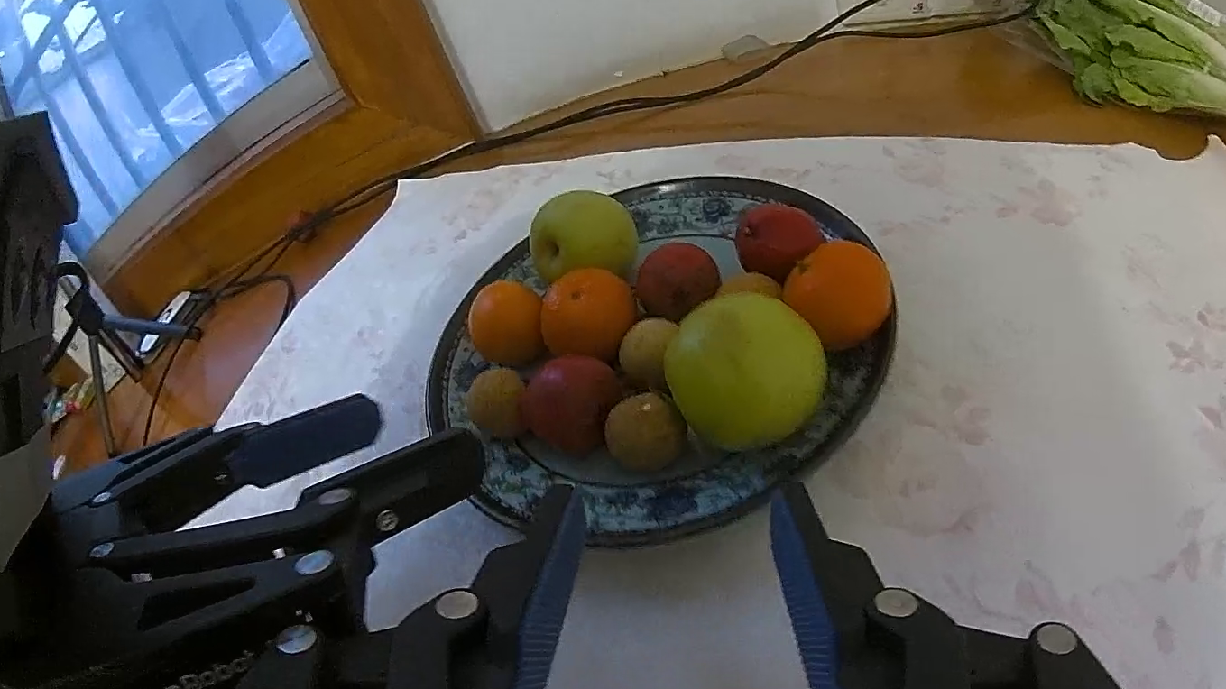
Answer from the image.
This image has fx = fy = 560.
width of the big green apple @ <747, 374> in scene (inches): 1.6
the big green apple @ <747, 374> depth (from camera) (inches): 5.5
